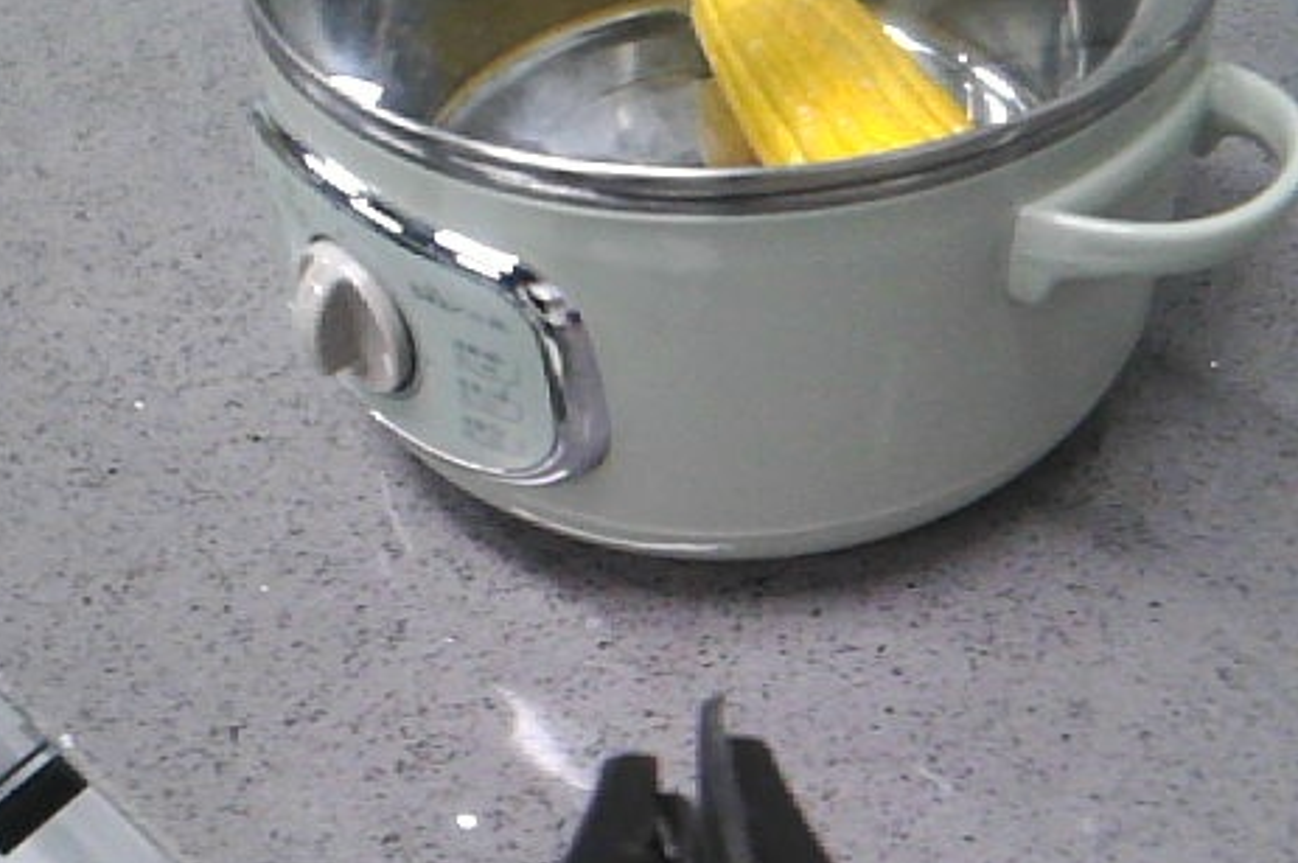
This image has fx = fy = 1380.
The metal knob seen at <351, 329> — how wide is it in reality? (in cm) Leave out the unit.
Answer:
3.6
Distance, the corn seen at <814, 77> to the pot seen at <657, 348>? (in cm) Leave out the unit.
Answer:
11.5
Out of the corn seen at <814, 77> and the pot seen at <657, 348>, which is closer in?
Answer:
pot
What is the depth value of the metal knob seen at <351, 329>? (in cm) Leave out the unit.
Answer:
32.4
